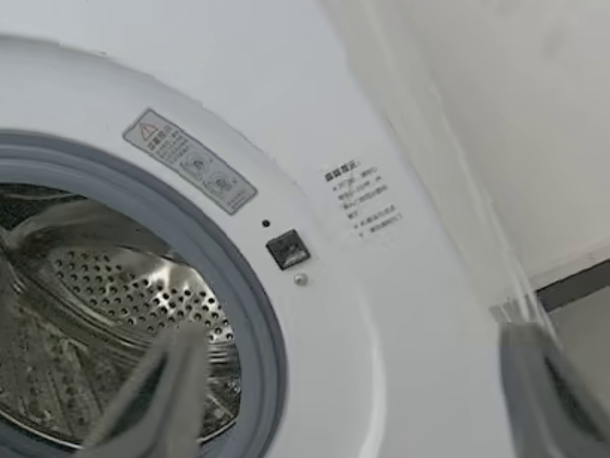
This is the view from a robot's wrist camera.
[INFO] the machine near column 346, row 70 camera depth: 408 mm
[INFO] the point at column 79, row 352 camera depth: 933 mm
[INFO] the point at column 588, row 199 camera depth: 1031 mm
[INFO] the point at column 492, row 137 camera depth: 1018 mm
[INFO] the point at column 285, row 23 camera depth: 401 mm
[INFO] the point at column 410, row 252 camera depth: 446 mm
